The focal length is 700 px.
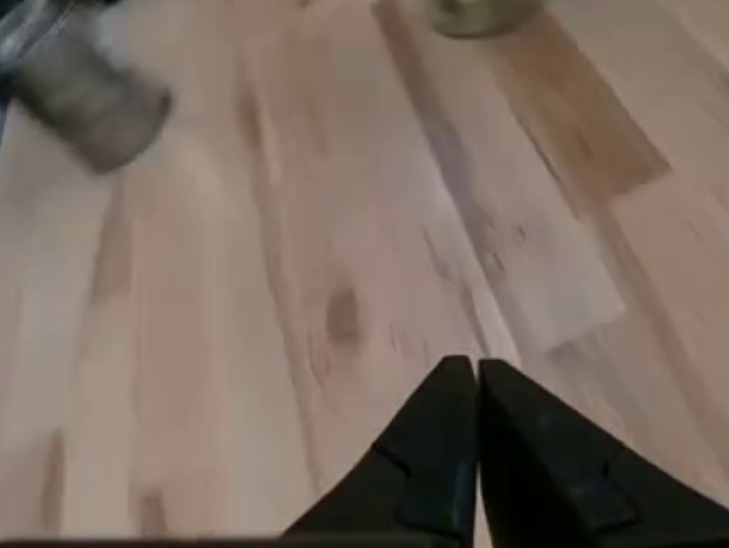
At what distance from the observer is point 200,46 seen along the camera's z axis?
20.57 inches

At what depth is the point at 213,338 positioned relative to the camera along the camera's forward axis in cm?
35.0

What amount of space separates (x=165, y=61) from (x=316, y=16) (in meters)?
0.133

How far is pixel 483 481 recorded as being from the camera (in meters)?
0.091

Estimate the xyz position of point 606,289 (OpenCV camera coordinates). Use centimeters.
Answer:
(9.3, 0.6, 26.4)

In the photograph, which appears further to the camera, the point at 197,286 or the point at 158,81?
the point at 158,81

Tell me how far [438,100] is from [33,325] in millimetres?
267

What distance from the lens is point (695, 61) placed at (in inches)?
11.94

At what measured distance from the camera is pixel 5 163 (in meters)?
0.565

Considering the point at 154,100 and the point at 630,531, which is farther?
the point at 154,100

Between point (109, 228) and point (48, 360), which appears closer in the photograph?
point (48, 360)

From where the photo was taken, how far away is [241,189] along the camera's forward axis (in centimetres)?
40.5

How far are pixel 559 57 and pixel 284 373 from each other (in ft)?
0.669

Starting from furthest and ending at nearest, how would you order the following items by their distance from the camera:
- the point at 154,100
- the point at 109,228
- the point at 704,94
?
the point at 154,100
the point at 109,228
the point at 704,94

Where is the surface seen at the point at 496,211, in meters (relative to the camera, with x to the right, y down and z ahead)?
(0.059, -0.028, 0.309)

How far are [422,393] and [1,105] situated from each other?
640mm

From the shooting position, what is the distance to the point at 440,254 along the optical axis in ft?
1.020

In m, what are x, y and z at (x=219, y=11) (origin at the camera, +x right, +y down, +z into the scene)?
(-0.108, -0.198, 0.539)

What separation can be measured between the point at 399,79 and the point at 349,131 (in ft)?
0.137

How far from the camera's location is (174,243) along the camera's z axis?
16.01 inches

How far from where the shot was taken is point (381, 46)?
1.374ft

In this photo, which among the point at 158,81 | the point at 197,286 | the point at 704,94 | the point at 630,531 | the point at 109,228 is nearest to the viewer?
the point at 630,531
